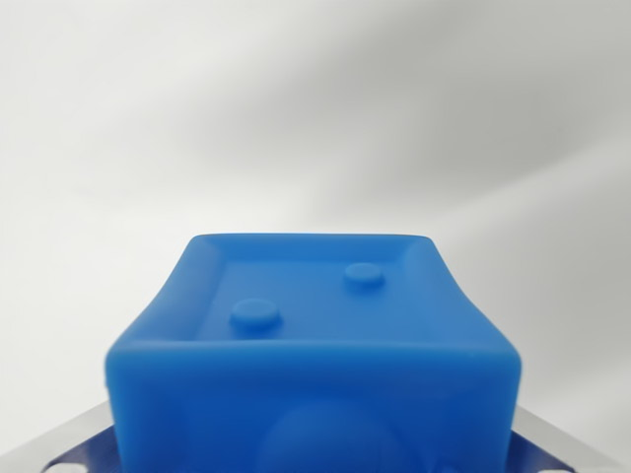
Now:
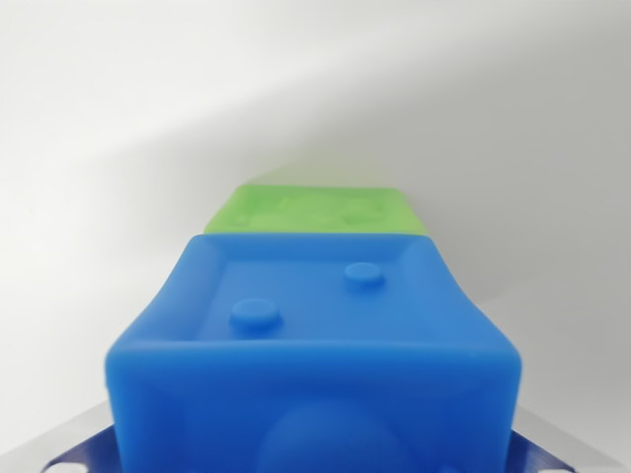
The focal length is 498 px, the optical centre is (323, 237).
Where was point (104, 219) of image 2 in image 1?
out of view
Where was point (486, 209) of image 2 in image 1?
out of view
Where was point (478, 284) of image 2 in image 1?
out of view
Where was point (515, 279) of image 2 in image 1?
out of view
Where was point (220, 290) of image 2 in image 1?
moved
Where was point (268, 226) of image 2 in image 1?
out of view
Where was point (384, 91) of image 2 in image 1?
out of view
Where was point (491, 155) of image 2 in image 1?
out of view
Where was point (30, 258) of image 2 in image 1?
out of view
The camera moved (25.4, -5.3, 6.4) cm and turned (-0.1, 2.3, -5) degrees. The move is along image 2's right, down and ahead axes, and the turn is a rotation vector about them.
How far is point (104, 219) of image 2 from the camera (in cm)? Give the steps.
Match in image 1: out of view, so can't triangulate
Depth by eye: about 16.4 cm
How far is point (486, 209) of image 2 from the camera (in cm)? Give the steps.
Match in image 1: out of view, so can't triangulate
Depth by eye: about 16.3 cm
